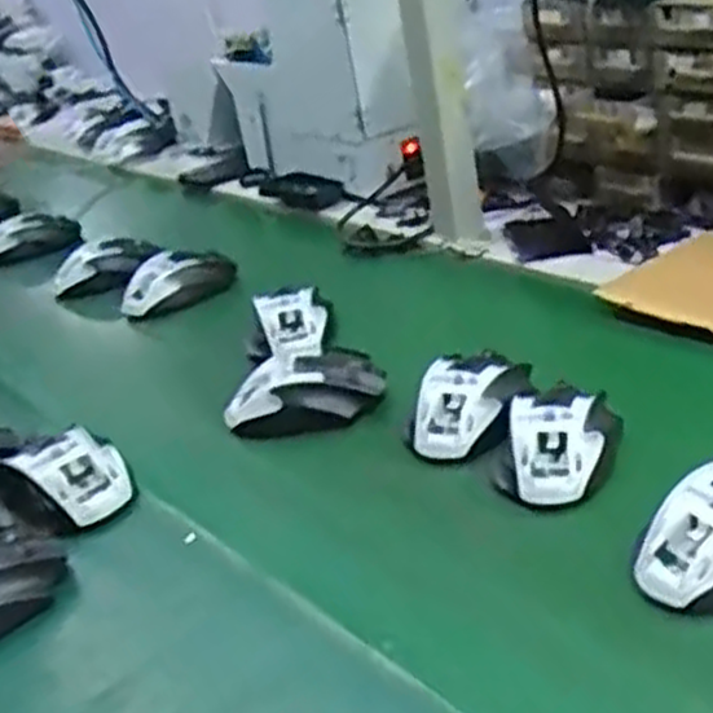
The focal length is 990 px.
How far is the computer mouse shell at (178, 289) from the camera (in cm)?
98.4
